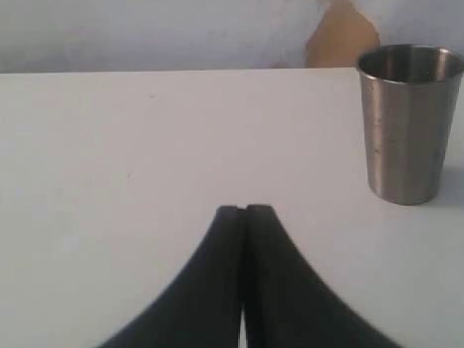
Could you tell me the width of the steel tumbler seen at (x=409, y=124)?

Approximately 7.2 centimeters.

